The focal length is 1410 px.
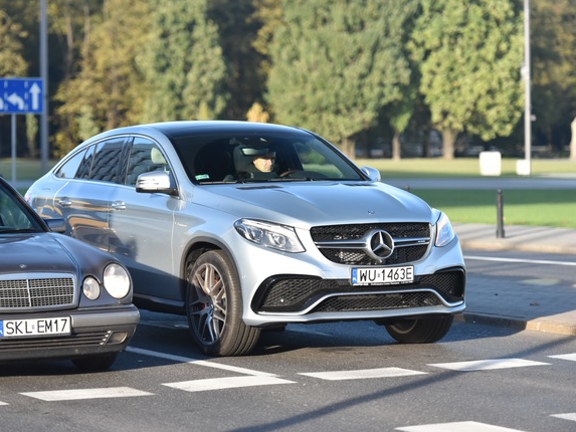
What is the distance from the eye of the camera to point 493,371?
9622mm

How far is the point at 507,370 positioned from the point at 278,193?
2.12 metres

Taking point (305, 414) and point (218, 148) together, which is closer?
point (305, 414)

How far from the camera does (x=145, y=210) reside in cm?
1131

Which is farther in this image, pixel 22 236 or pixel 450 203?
pixel 450 203

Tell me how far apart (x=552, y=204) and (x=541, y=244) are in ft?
48.2

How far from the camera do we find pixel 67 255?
30.7 ft

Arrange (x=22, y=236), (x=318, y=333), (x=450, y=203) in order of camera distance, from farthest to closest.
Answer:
(x=450, y=203) → (x=318, y=333) → (x=22, y=236)

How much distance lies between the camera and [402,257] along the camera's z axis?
1013 centimetres

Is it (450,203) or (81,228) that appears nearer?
(81,228)

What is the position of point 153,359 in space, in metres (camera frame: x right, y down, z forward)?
(-0.98, 1.04, 10.26)

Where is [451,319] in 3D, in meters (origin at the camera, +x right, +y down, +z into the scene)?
(1.26, 0.80, 10.84)

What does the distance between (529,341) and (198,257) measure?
281 cm

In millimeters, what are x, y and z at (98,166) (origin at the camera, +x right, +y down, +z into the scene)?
(-1665, -436, 12378)

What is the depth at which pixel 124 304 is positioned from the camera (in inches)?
368

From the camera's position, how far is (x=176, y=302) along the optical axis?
35.8 ft

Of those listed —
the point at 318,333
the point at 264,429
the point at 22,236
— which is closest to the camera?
the point at 264,429

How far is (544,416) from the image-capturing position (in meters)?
7.81

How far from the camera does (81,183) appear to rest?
12.5 metres

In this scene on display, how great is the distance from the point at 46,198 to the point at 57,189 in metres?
0.25

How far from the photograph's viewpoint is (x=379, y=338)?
11.6m

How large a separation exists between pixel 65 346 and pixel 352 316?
2.06m

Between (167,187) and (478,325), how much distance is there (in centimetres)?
332
